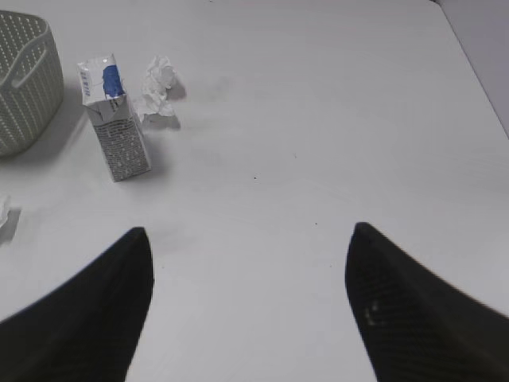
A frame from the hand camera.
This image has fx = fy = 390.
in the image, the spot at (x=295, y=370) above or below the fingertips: below
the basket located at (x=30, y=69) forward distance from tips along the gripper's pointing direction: 0.303 m
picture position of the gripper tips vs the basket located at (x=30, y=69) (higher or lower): lower
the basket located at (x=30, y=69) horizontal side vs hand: left
